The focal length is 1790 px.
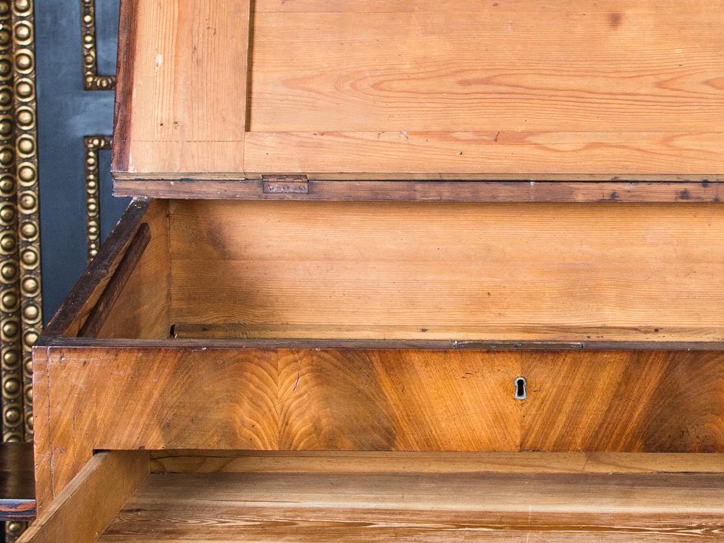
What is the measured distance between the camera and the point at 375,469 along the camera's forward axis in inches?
87.4

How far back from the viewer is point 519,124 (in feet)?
7.85

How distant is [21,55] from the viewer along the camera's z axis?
379cm

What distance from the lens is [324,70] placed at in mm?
2442

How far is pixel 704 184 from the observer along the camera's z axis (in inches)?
91.4

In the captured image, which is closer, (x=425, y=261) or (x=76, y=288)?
(x=76, y=288)

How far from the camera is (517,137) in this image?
7.82 ft

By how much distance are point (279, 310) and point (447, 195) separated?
0.32 meters

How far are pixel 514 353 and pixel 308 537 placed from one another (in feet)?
0.97

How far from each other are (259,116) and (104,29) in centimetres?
144

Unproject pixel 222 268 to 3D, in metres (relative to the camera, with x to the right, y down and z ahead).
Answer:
(-0.19, 0.00, 2.54)

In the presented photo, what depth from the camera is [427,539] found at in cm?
193

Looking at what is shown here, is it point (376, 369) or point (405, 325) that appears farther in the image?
point (405, 325)

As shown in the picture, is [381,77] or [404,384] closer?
[404,384]

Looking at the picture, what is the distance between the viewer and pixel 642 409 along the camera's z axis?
1.90 m

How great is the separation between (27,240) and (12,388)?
1.03ft

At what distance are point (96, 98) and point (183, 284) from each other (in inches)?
53.3

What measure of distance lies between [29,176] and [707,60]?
1.83 meters

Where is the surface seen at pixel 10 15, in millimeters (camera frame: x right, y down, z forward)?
(-714, -523, 3783)

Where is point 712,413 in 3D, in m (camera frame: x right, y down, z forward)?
(0.37, 0.15, 1.88)

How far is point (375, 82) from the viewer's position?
2.43 meters
